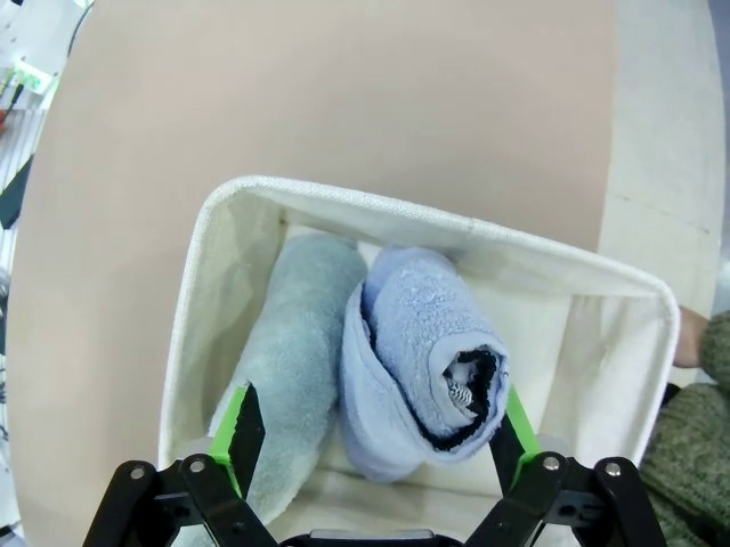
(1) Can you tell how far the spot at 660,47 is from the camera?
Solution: 1149 mm
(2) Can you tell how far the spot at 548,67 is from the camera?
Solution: 328 mm
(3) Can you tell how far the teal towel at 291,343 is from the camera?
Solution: 244 mm
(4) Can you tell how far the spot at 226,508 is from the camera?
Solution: 78 mm
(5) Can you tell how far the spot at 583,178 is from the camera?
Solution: 330 mm
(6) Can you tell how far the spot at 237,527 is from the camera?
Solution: 74 mm
